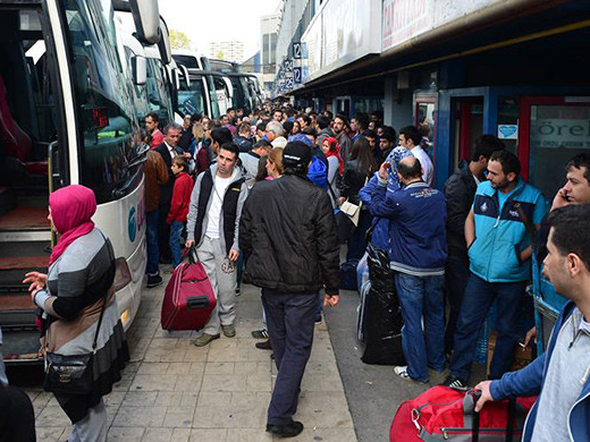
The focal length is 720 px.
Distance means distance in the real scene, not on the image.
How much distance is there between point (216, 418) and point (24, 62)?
468cm

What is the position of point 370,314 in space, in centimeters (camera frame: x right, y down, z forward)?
(60, 74, 576)

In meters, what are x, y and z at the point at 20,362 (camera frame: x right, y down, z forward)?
(-1.94, 1.00, 5.01)

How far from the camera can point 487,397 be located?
9.22 ft

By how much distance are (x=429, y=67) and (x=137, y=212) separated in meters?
4.83

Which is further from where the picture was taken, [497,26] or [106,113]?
[106,113]

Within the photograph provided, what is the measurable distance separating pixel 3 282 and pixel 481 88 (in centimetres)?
473

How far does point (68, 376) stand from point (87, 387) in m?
0.12

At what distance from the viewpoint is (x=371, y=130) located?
1042 cm

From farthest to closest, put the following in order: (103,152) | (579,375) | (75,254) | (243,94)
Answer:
(243,94) → (103,152) → (75,254) → (579,375)

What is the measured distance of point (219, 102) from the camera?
25803 mm

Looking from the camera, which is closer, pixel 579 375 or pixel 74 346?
pixel 579 375

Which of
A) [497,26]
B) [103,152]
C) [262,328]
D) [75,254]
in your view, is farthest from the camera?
[262,328]

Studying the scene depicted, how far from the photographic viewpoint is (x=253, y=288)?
8525 millimetres

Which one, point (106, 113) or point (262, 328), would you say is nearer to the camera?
point (106, 113)

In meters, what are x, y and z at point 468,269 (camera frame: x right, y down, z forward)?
(1.33, 0.37, 5.64)

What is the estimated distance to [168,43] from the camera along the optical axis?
286 inches

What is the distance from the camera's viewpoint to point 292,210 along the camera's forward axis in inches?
178

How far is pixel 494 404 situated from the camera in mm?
2894

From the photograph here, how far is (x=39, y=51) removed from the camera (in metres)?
8.14

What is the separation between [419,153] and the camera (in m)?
6.90

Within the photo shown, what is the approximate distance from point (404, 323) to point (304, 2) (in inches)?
1298

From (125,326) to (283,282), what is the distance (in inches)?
67.5
